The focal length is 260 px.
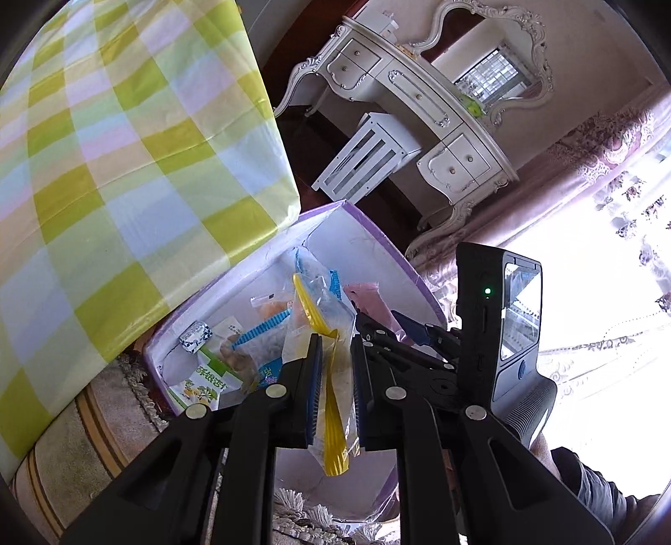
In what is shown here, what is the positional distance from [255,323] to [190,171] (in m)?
0.183

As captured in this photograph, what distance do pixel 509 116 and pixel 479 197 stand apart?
636 millimetres

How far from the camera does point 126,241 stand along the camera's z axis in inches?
4.94

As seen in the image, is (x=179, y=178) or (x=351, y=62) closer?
(x=179, y=178)

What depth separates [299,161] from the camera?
1.286m

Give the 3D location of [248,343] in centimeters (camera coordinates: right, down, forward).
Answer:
(-9.0, 6.5, 24.7)

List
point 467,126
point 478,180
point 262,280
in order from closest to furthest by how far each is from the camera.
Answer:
point 262,280 < point 467,126 < point 478,180

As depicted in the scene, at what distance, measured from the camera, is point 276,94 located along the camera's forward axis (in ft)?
4.025

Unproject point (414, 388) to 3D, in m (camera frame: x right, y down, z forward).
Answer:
(0.038, 0.054, 0.116)

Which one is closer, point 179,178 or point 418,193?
point 179,178

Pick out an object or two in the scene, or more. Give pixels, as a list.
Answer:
- fringed rug (84, 440)
- yellow-green checked cloth (105, 168)

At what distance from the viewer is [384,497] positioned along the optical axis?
17.1 cm

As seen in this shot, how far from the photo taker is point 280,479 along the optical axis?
8.80 inches

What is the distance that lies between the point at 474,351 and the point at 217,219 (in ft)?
0.616

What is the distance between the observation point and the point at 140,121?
154mm

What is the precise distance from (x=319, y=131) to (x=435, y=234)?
1.071 meters

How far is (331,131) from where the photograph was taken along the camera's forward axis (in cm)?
158.0

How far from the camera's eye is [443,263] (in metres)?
1.122
